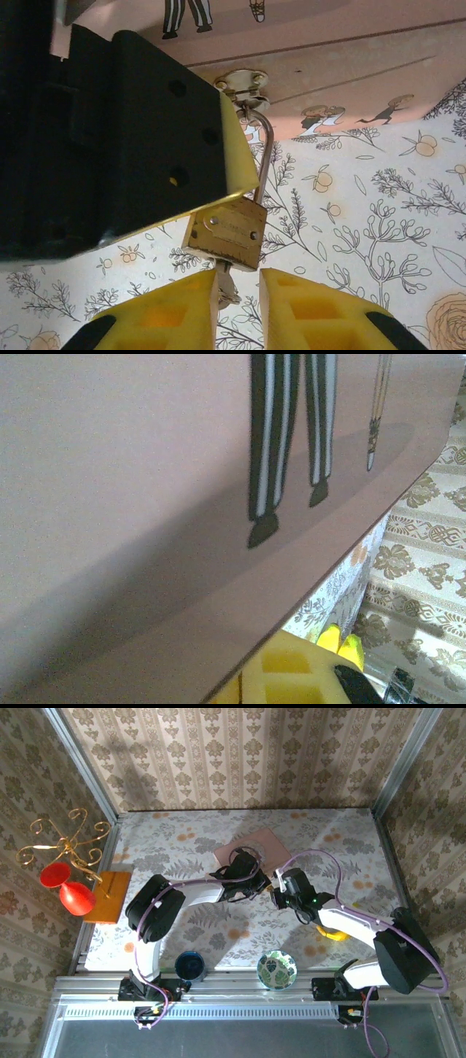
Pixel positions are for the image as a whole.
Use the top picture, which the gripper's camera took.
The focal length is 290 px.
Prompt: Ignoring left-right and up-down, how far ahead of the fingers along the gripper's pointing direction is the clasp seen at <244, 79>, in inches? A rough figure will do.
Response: 2 in

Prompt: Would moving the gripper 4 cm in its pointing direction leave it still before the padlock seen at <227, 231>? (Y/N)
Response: N

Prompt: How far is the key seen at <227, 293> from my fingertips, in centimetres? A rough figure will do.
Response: 1 cm

